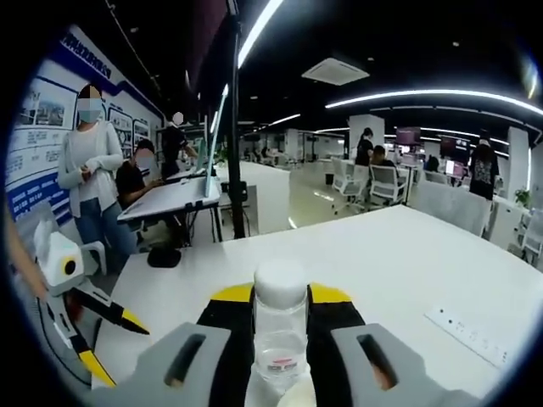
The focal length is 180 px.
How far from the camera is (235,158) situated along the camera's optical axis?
20.28 inches

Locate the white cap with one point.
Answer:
(280,280)

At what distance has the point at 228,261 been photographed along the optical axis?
0.40m

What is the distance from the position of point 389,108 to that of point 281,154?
12.276 ft

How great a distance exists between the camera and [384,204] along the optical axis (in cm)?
261.1

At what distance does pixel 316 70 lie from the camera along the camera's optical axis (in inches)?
94.02

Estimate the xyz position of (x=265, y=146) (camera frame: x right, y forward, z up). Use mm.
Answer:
(-442, 5110, 1791)

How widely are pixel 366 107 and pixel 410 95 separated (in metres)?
1.66

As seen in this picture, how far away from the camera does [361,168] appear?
9.209 feet

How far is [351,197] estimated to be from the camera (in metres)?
3.04

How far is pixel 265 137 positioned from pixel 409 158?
389.3 cm

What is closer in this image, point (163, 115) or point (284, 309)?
point (284, 309)

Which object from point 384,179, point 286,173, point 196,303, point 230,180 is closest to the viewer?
point 196,303

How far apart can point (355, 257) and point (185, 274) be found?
40.8 centimetres

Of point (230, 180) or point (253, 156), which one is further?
point (253, 156)

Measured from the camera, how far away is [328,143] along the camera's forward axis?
527.4cm

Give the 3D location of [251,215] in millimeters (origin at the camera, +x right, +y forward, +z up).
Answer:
(-340, 2124, -113)

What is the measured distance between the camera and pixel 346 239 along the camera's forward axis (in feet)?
1.64

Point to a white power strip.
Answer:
[467, 335]
